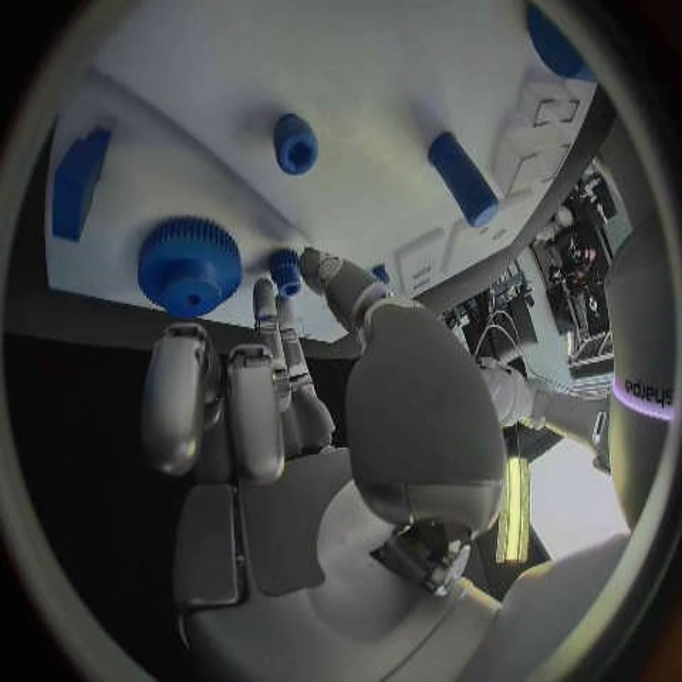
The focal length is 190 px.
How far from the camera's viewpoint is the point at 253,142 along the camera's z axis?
0.053m

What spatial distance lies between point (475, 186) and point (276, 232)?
10.3cm

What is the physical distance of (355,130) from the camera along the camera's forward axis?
0.058 metres

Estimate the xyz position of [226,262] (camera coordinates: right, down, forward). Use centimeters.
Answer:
(-5.8, -3.3, 9.0)

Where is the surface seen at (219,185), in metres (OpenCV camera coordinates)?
(-0.049, -0.053, 0.064)

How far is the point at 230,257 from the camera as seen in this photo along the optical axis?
9.1 centimetres

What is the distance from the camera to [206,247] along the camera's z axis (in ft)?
0.251

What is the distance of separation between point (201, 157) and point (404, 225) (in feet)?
0.456

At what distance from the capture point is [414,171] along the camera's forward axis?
82 millimetres

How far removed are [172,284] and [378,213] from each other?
0.124m

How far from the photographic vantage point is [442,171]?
69mm

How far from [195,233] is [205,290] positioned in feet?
0.086

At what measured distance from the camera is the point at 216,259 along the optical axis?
0.084 metres

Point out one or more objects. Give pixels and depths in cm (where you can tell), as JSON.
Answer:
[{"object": "gear", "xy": [188, 266], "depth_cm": 7.5}, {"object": "board", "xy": [357, 87]}]

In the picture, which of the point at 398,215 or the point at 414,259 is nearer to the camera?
the point at 398,215

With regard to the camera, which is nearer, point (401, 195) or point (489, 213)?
point (489, 213)

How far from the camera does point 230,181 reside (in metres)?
0.064

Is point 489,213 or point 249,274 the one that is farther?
point 249,274
